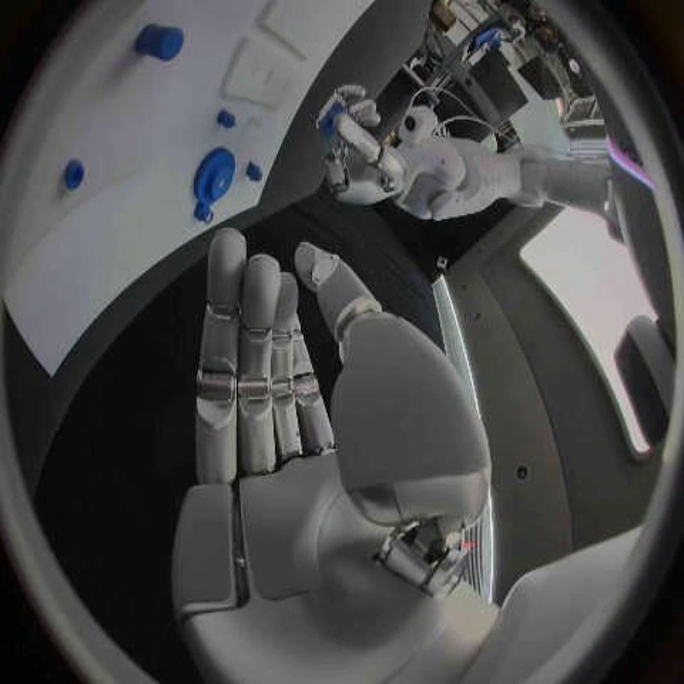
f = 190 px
| the spot at pixel (455, 289) range from camera (meters) | 2.30 |
| the spot at pixel (452, 292) distance from lens (meters) | 2.34 |
| distance camera to the spot at pixel (394, 258) (meters) | 2.08 |
